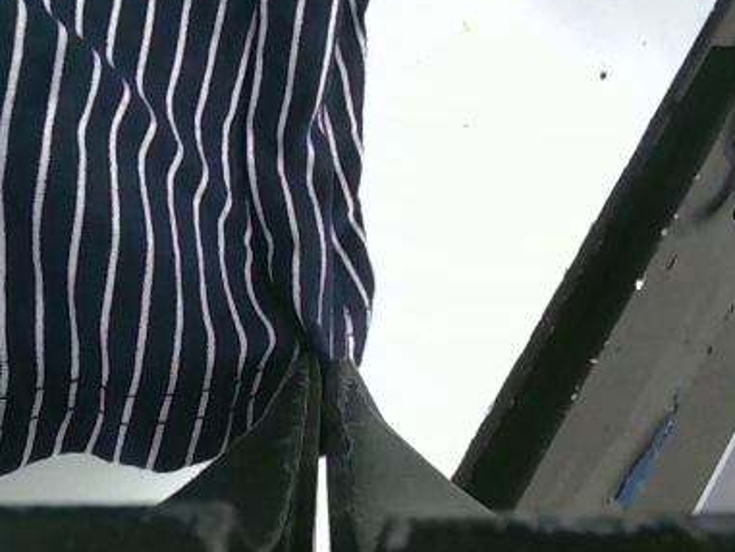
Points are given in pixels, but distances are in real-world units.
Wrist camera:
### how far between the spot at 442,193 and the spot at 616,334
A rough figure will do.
10 centimetres

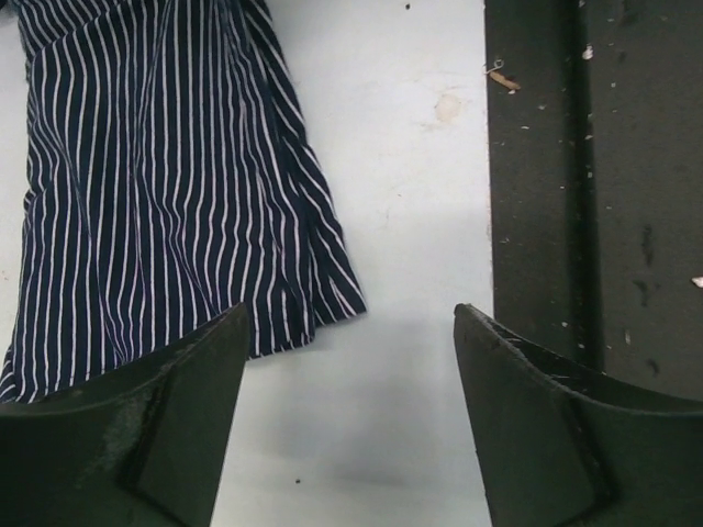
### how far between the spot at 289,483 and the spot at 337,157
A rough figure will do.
15 centimetres

